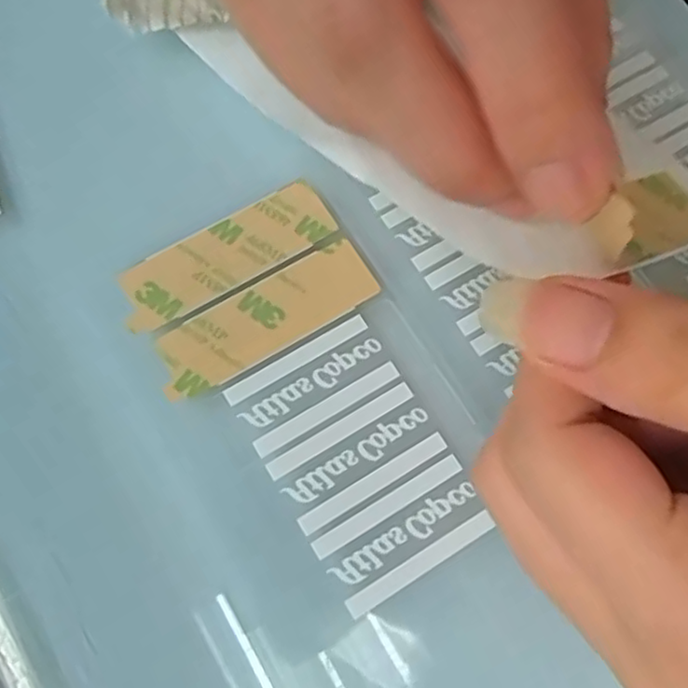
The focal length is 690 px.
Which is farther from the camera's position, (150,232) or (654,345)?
(150,232)

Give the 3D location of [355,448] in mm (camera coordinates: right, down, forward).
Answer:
(3, 26, 174)

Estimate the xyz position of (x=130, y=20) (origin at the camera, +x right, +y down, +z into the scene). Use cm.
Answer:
(-6.4, -9.7, 20.7)

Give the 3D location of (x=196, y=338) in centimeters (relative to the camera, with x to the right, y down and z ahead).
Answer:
(-3.9, -0.1, 18.2)

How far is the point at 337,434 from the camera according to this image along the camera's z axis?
17.5 cm

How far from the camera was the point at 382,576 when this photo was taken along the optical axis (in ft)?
0.537

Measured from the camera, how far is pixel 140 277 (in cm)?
18.7

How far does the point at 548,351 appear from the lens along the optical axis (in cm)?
11.2

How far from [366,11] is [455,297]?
0.098 m

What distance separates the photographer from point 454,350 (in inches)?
7.24

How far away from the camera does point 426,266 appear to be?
0.628ft

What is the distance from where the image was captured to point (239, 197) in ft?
0.712

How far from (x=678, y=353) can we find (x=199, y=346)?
11.8 cm

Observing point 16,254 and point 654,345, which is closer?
point 654,345

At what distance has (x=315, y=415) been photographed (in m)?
0.177

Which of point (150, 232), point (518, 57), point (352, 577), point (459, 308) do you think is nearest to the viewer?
point (518, 57)

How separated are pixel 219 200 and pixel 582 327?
138 mm

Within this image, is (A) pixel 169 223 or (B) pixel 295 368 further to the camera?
(A) pixel 169 223

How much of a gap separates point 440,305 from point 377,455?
4.5 centimetres

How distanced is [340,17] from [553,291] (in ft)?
0.176

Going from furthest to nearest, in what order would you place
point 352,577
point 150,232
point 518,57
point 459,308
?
1. point 150,232
2. point 459,308
3. point 352,577
4. point 518,57

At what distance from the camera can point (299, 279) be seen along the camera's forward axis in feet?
0.620

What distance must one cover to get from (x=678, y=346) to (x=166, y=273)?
0.430 feet
